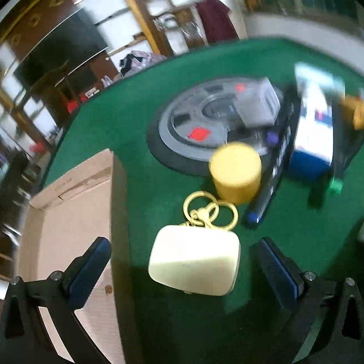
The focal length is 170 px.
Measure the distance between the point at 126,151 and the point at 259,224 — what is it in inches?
7.18

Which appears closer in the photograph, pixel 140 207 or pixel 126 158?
pixel 140 207

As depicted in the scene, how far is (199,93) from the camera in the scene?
0.24 m

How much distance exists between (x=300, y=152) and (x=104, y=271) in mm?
189

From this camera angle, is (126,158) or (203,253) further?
(126,158)

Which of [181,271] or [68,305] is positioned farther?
[181,271]

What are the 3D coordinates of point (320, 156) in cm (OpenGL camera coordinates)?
(10.0, 2.0, -9.4)

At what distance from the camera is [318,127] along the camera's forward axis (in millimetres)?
104

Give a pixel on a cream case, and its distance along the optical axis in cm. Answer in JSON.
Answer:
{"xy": [195, 263], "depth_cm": 9.6}

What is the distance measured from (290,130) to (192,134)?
10.7cm

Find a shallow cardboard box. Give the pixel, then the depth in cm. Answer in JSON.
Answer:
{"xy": [69, 224], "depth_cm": 17.9}

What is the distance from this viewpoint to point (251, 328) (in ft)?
0.24

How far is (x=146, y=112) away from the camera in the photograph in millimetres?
265

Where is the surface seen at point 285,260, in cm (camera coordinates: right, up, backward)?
(5.4, -4.0, -7.2)

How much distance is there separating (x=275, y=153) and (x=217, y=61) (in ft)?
0.99

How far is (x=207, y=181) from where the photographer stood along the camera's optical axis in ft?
0.49

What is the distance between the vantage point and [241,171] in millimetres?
113

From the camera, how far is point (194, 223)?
13.0cm

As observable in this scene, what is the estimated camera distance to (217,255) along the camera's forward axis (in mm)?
95
